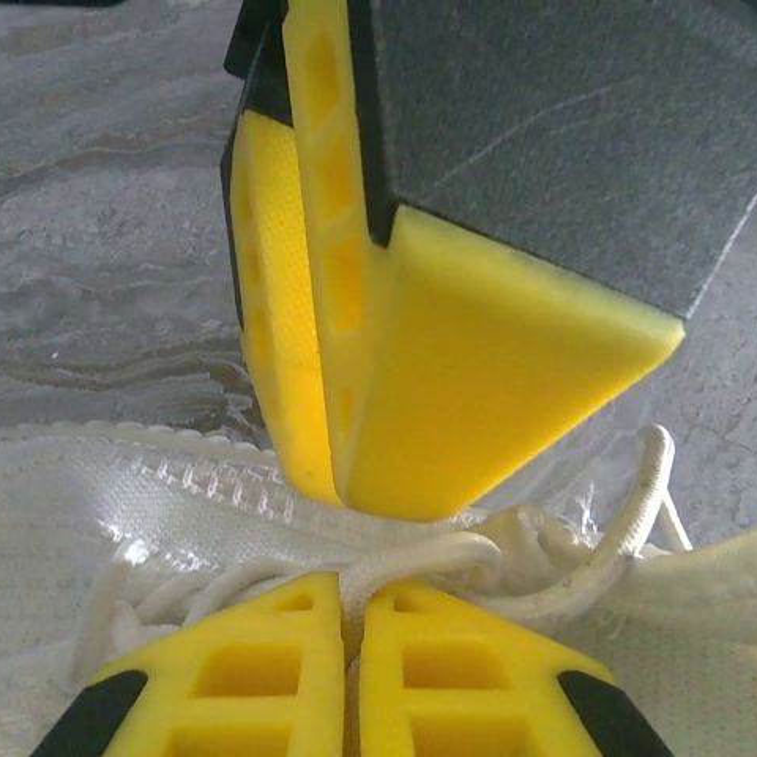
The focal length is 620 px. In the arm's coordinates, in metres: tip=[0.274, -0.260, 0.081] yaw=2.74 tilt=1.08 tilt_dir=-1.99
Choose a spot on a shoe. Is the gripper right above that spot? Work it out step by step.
Shoe: at (8, 560)
Going straight down, the gripper lands at: (339, 690)
Gap right in the image ≈ -0.072 m
Gap up in the image ≈ 0.019 m
Image right, in the arm's axes = (cos(yaw), sin(yaw)) = (cos(2.74), sin(2.74)) = (-0.920, 0.391)
Image up, in the arm's axes = (-sin(yaw), cos(yaw)) = (-0.391, -0.920)
Move = gap right × image right + gap up × image up = -0.072 × (-0.920, 0.391) + 0.019 × (-0.391, -0.920) = (0.059, -0.046) m
Goal = tip + move = (0.274, -0.260) + (0.059, -0.046) = (0.333, -0.306) m
Length of the move = √(0.059² + (-0.046)²) = 0.075 m
Lined up (within 0.02 m)? 0.075 ≥ 0.02, so no
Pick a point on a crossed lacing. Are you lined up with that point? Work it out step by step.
Crossed lacing: at (484, 563)
Going straight down, the gripper lands at: (339, 690)
Gap right in the image ≈ 0.019 m
Gap up in the image ≈ 0.005 m
Image right, in the arm's axes = (cos(yaw), sin(yaw)) = (cos(2.74), sin(2.74)) = (-0.920, 0.391)
Image up, in the arm's axes = (-sin(yaw), cos(yaw)) = (-0.391, -0.920)
Move = gap right × image right + gap up × image up = 0.019 × (-0.920, 0.391) + 0.005 × (-0.391, -0.920) = (-0.019, 0.003) m
Goal = tip + move = (0.274, -0.260) + (-0.019, 0.003) = (0.255, -0.257) m
Length of the move = √((-0.019)² + 0.003²) = 0.019 m
Lined up (within 0.02 m)? 0.019 < 0.02, so yes
